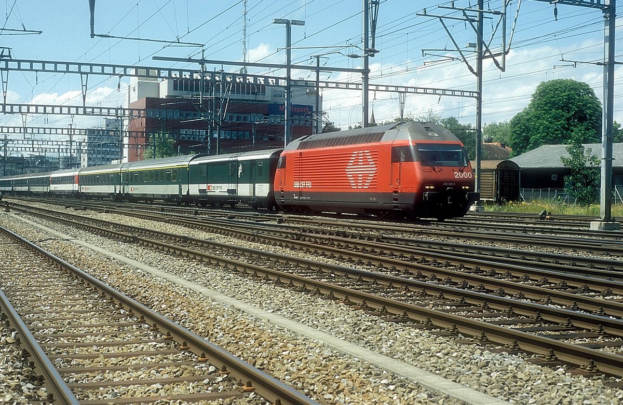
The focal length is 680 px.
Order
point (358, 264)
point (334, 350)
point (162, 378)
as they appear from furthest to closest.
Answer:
point (358, 264) > point (334, 350) > point (162, 378)

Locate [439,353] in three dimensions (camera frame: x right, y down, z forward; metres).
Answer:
(1.30, 1.53, 6.86)

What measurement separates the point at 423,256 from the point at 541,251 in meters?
3.78

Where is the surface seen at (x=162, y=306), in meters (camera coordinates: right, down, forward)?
(-2.12, 1.48, 9.65)

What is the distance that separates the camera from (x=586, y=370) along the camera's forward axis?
6.11 metres

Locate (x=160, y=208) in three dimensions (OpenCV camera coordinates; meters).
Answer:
(-8.27, 0.31, 36.97)

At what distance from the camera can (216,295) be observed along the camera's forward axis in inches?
412

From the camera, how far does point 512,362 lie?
254 inches

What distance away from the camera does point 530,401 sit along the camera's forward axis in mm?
5434

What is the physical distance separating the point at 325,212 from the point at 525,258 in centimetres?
1577

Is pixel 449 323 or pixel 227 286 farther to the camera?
pixel 227 286

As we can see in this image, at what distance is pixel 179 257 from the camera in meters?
15.4

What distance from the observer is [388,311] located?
890 cm

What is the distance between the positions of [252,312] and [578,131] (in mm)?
72702

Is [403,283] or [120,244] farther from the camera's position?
[120,244]

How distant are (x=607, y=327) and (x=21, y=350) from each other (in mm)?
6252

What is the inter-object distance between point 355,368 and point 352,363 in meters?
0.20

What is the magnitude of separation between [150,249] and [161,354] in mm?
11041

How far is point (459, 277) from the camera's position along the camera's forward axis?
10859 mm

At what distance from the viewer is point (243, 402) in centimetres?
527

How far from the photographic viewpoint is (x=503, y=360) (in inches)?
257

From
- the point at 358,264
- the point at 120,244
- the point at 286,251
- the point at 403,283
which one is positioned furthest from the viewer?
the point at 120,244

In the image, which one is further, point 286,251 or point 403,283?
point 286,251
